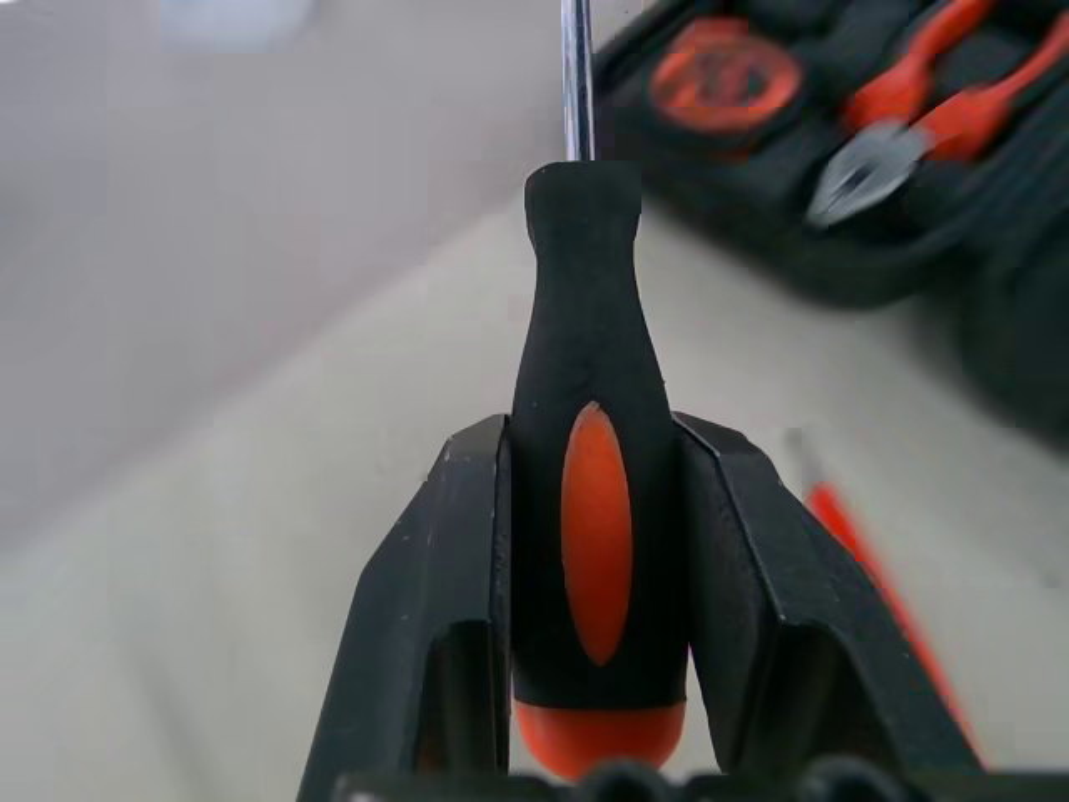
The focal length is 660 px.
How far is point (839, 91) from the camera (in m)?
0.214
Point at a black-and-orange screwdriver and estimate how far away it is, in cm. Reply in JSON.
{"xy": [588, 503], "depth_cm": 7.7}
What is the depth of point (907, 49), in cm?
21.8
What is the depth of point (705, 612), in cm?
7.3
